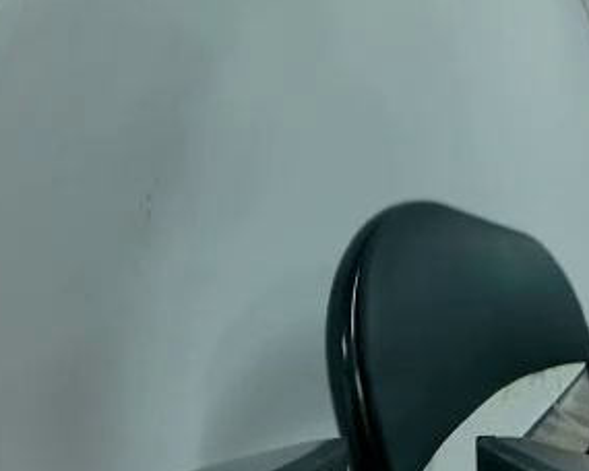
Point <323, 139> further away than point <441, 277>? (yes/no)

yes

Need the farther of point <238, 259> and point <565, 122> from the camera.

point <565, 122>

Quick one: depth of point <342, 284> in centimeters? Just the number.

14.3

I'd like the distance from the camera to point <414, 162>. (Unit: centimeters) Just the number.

45.2

